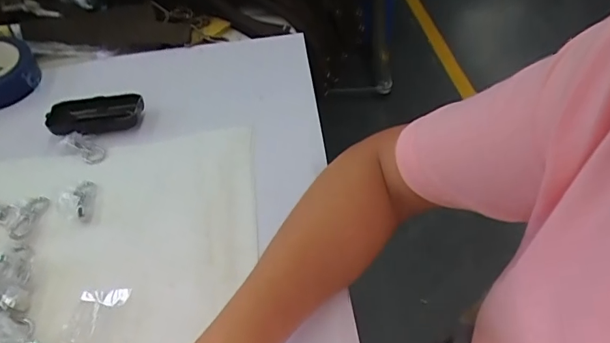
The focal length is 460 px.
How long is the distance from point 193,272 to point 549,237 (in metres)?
0.275

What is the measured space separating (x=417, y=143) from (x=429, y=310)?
954mm

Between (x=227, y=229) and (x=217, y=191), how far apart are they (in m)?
0.046

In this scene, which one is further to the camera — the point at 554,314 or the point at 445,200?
the point at 445,200

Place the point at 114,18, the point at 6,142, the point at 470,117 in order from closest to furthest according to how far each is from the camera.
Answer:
the point at 470,117 < the point at 6,142 < the point at 114,18

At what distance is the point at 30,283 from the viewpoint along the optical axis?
0.405m

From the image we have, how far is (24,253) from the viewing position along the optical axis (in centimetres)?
41.9

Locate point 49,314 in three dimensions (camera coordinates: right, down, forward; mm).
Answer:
(-216, 121, 385)

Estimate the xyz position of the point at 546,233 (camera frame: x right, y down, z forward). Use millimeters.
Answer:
(139, 35, 262)

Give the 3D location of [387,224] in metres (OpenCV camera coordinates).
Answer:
(0.068, 0.044, 0.377)

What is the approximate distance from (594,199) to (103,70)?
653 mm

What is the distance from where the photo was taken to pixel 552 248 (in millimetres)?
256

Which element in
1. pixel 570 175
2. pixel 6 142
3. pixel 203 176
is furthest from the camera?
pixel 6 142

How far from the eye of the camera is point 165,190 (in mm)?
449

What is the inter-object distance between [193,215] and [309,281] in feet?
0.508

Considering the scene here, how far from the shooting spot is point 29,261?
41.3cm

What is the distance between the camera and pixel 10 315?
1.232 ft

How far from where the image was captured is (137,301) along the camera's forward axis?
1.239 ft

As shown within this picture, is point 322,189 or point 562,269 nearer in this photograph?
point 562,269

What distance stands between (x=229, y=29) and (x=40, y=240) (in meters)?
0.412

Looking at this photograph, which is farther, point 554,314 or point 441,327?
point 441,327

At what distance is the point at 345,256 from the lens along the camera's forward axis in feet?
1.162

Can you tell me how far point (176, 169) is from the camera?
47.0 cm
